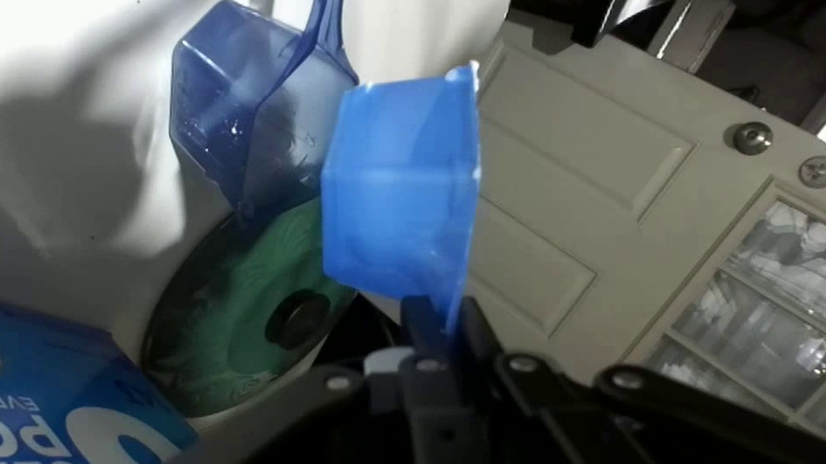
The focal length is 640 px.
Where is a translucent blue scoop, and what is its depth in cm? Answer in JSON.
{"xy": [264, 76], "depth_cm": 26.8}
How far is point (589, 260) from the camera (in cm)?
153.2
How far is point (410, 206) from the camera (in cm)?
15.8
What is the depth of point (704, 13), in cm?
221.2
